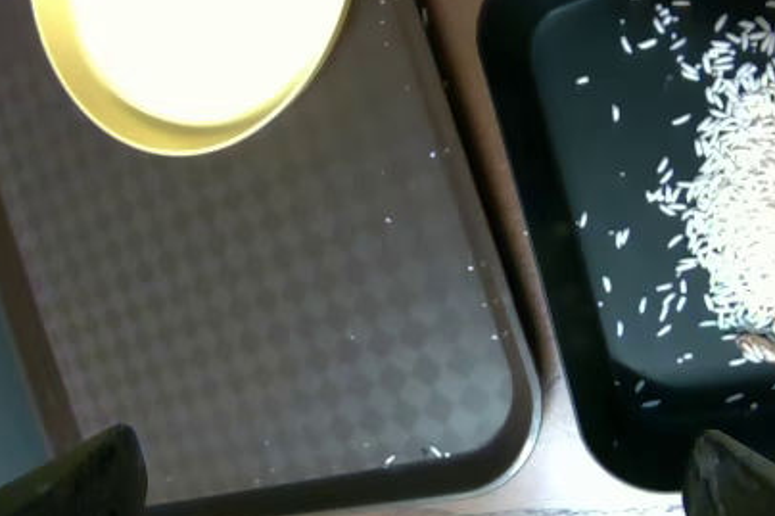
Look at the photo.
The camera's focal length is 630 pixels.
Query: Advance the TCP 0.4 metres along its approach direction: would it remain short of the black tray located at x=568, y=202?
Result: no
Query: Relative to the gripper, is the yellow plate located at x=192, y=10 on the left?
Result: yes
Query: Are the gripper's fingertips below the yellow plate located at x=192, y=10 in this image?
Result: yes
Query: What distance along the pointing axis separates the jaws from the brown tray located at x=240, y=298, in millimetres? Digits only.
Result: 204
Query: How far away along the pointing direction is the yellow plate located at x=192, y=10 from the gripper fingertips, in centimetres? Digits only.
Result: 24.8
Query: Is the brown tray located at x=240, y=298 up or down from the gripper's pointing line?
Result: down
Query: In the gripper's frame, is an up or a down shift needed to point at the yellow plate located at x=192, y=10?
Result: up
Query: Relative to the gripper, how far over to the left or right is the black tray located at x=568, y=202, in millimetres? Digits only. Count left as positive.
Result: -63
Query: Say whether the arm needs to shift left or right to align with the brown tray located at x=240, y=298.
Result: left
